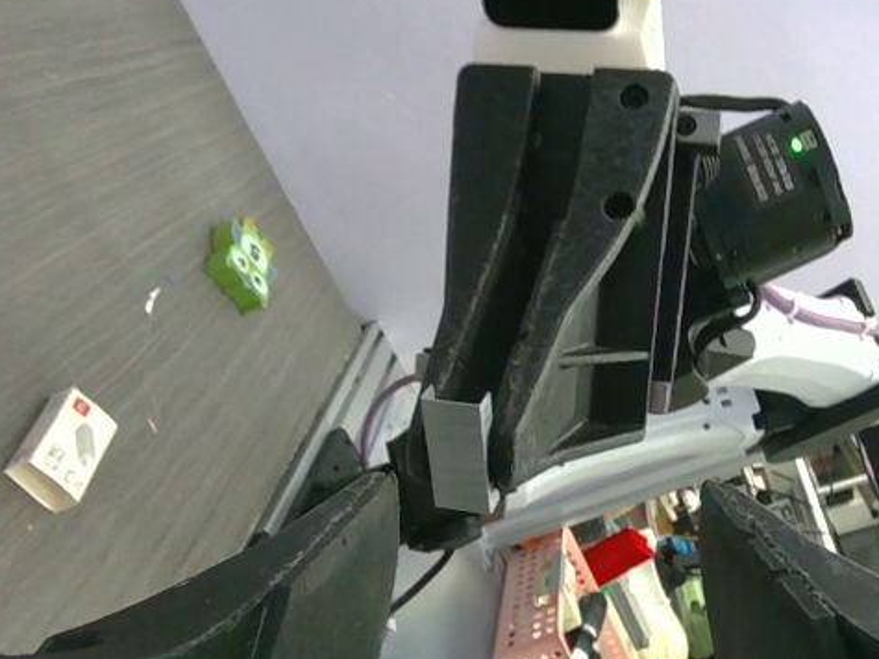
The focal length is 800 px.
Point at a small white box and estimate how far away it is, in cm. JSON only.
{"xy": [54, 461], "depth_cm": 36.4}
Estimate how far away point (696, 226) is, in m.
0.30
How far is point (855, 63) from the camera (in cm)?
72.6
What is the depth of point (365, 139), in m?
0.75
